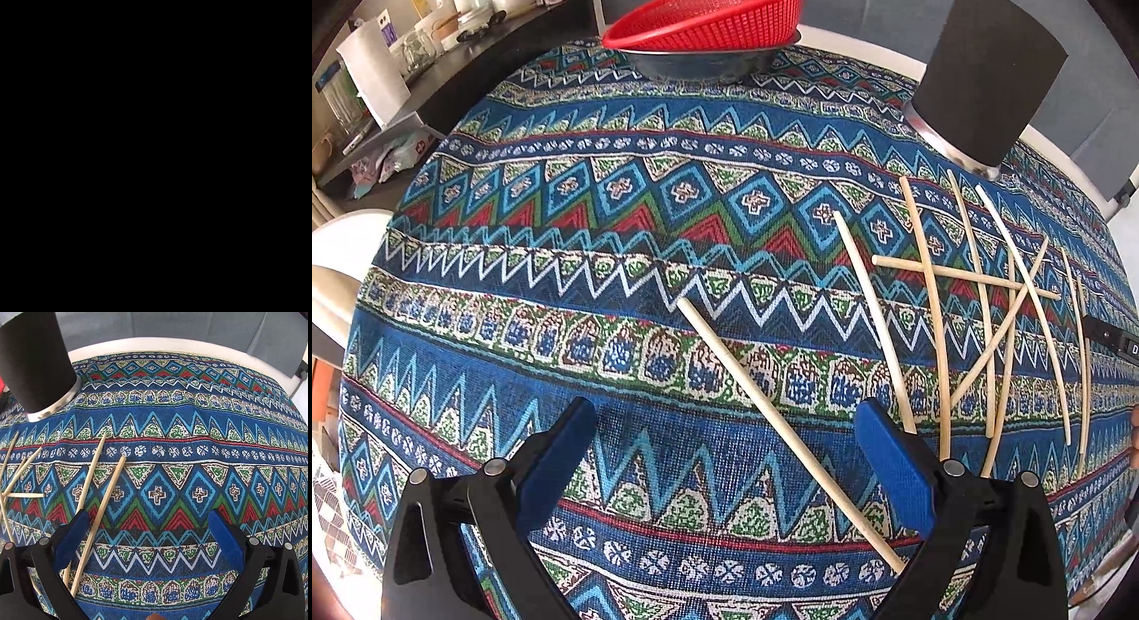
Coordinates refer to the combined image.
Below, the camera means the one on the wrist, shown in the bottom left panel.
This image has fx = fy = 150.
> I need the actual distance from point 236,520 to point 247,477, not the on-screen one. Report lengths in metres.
approximately 0.047 metres
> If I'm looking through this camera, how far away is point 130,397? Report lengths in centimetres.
approximately 17.0 centimetres
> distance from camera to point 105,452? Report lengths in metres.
approximately 0.136 metres
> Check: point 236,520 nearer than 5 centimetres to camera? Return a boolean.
false
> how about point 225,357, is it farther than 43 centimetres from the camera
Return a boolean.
false
